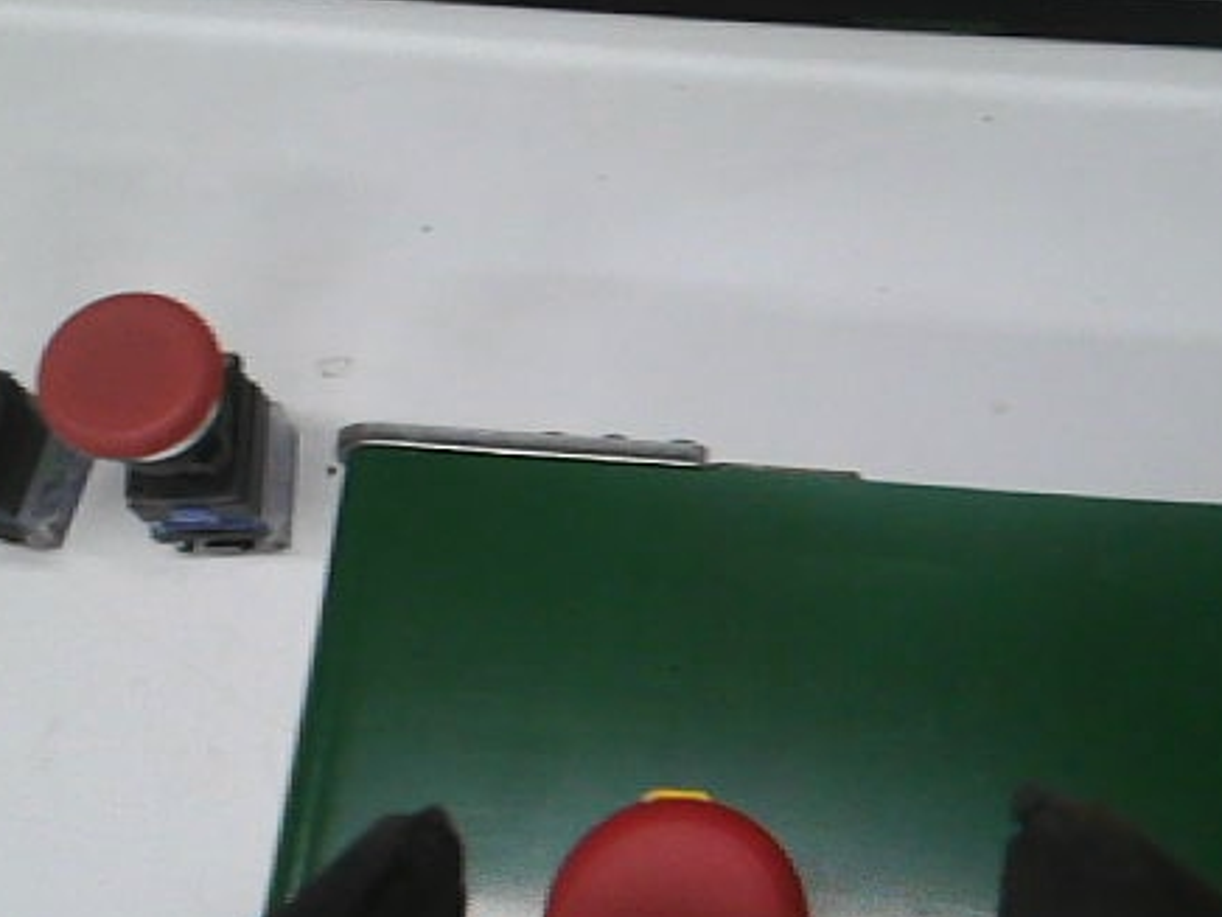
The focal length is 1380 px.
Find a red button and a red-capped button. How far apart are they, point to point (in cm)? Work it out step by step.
Red button: pixel (679, 901), depth: about 18.4 cm
Red-capped button: pixel (130, 368), depth: about 29.5 cm
Gap across the image: about 14.9 cm
Depth gap = 29.5 - 18.4 = 11.1 cm
Straight-line distance = sqrt(gap across the image^2 + depth gap^2) = sqrt(14.9^2 + 11.1^2) = 18.6 cm
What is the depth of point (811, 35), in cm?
40.8
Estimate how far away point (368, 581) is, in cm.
29.0
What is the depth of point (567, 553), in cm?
29.1
